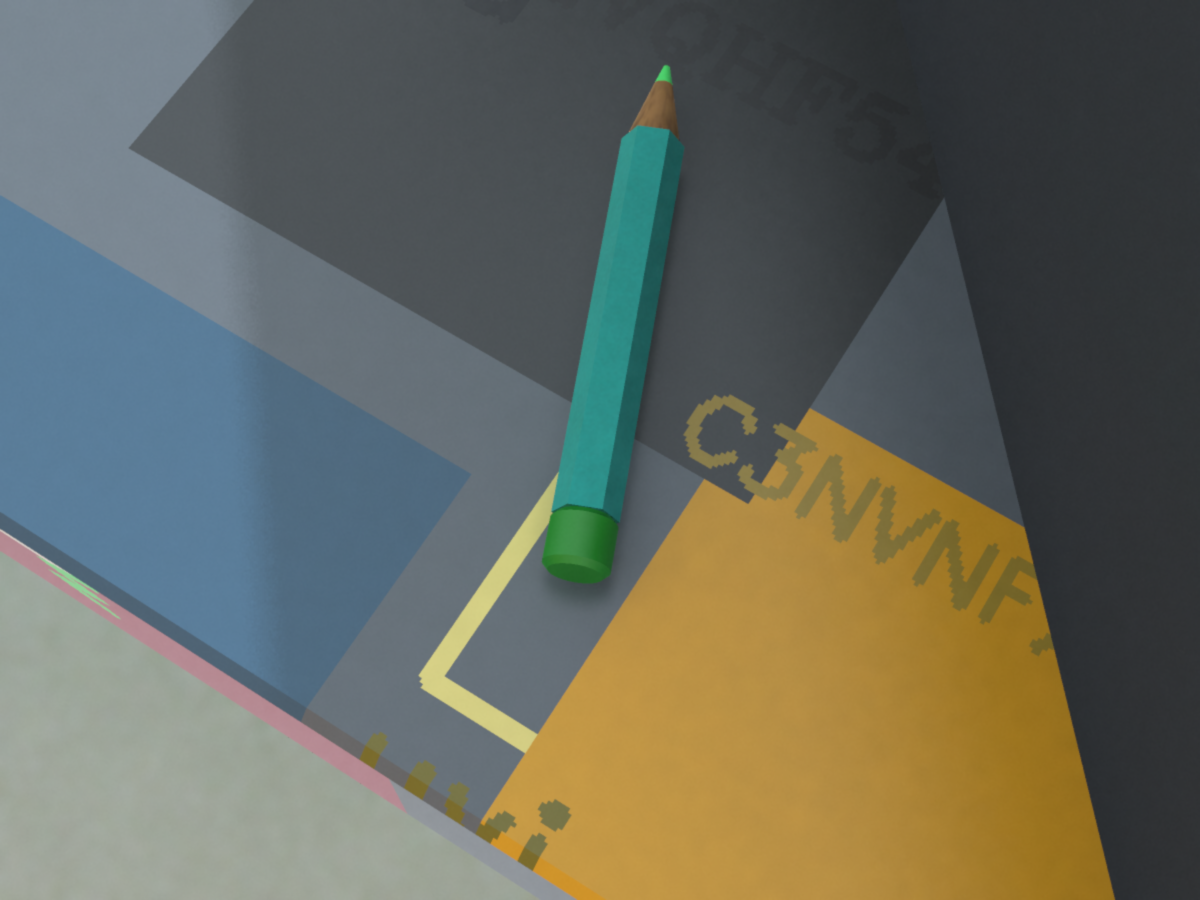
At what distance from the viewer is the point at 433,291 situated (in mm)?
291

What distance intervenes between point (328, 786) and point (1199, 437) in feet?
2.46

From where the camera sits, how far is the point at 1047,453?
0.26 m

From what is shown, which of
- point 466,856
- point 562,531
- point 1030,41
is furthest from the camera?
point 466,856

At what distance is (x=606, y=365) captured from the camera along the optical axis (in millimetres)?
275

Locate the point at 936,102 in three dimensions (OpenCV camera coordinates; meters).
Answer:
(0.055, -0.057, 0.295)

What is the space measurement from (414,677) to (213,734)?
0.68 metres

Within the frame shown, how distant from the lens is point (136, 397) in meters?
0.28

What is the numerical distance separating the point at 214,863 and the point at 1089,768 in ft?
2.29

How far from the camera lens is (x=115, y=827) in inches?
35.15

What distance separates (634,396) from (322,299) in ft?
0.18

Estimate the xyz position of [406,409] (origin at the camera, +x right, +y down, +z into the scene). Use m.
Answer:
(-0.031, -0.006, 0.283)

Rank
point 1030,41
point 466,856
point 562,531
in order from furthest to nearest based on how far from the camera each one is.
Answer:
point 466,856 → point 562,531 → point 1030,41

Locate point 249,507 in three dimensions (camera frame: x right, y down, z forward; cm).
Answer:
(-5.4, 0.9, 27.7)

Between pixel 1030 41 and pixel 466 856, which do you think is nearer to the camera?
pixel 1030 41

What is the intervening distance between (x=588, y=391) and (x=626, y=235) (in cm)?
2.8

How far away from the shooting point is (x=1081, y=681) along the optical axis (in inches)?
10.07

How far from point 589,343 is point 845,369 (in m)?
0.04

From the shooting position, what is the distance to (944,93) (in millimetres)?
289

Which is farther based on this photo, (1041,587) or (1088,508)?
(1041,587)

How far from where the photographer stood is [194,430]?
282mm

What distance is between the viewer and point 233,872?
34.80 inches

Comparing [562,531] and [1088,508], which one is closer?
[1088,508]
